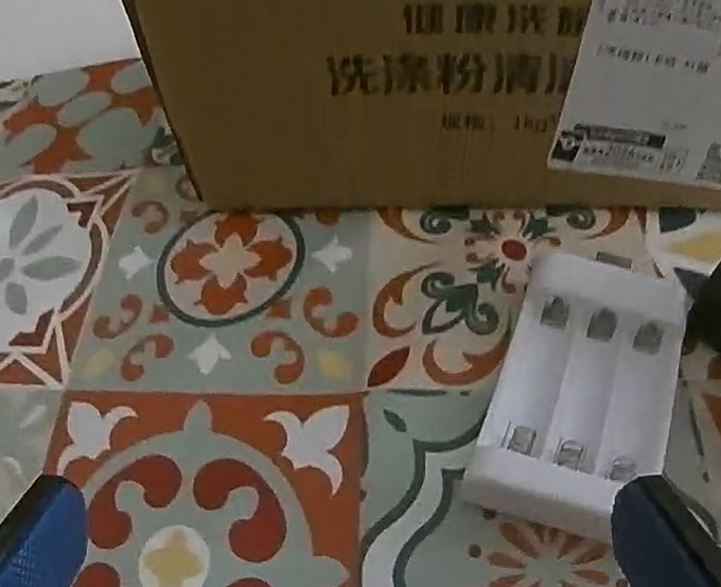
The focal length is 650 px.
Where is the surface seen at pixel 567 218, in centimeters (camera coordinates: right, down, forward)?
(7.0, -2.5, 21.2)

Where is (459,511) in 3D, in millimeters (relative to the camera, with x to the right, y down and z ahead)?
(25, 54, 155)

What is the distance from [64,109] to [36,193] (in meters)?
0.063

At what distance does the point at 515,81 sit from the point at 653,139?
0.050m

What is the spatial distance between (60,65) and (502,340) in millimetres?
281

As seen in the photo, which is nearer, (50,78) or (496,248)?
(496,248)

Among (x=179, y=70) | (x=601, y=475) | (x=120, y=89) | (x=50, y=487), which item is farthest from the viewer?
(x=120, y=89)

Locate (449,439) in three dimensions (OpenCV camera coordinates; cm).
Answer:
(2.3, 3.8, 16.7)

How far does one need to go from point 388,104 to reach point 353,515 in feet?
0.372

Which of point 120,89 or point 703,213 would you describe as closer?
point 703,213

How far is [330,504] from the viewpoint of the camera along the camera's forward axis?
159mm

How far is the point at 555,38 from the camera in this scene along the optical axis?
0.524 feet

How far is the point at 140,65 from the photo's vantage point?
0.303 m

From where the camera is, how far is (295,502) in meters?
0.160

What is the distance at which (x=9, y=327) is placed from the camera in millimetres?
204

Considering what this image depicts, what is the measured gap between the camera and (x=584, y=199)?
208 mm

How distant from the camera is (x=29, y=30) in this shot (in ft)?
1.176

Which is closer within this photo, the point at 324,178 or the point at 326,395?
the point at 326,395

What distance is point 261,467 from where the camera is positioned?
16.6 centimetres

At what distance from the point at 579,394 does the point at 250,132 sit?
4.83 inches

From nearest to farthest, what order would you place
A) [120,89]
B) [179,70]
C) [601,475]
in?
[601,475]
[179,70]
[120,89]

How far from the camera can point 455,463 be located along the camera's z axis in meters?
0.163

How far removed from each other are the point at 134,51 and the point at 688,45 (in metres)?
0.271
